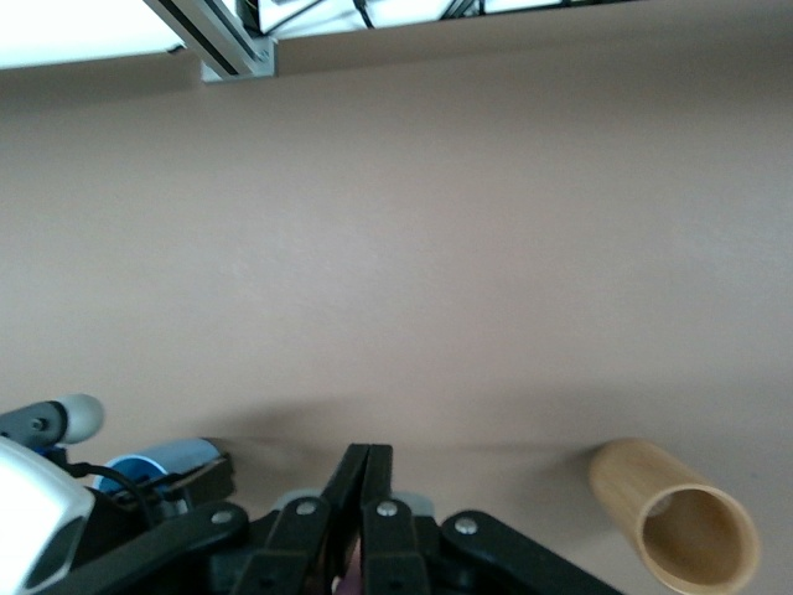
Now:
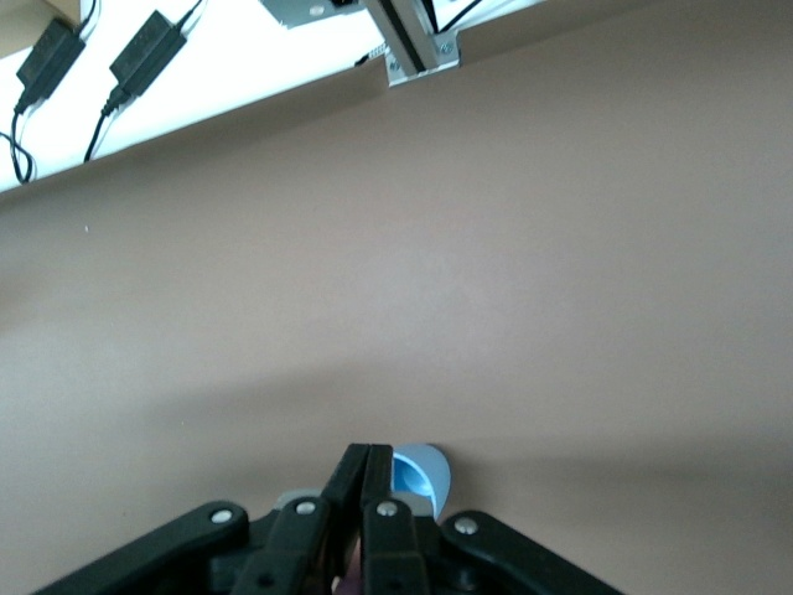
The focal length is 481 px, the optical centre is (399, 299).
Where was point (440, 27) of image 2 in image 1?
[264, 29]
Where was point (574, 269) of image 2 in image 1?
[349, 294]
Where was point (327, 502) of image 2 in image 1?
on the gripper
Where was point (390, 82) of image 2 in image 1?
[203, 78]
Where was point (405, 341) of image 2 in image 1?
[191, 340]
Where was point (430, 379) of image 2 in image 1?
[210, 379]
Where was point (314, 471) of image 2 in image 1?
[91, 455]
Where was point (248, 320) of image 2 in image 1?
[34, 298]
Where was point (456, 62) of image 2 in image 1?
[271, 72]
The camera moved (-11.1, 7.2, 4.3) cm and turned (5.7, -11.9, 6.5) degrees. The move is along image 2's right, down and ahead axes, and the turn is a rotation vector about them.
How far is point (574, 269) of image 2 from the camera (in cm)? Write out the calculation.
Same point in image 1: (349, 294)
Lens distortion: small
With the camera's turn undone = (349, 294) rotated by (-5.7, 11.9, -6.5) degrees = (452, 342)
Disparity in x = 452 − 574 = -122 px
Pixels from centre = 452 − 399 = 53 px
Depth = (focal length × move right − pixels from centre × move ahead) / disparity = (481 × (-11.1) − 53 × 4.3) / (-122) = (-5339.1 − 227.9) / (-122) = -5567 / (-122) = 45.6 cm
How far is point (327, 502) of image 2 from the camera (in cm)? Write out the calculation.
Same point in image 1: it moves with the camera, so can't triangulate
Estimated depth ≈ 11.9 cm
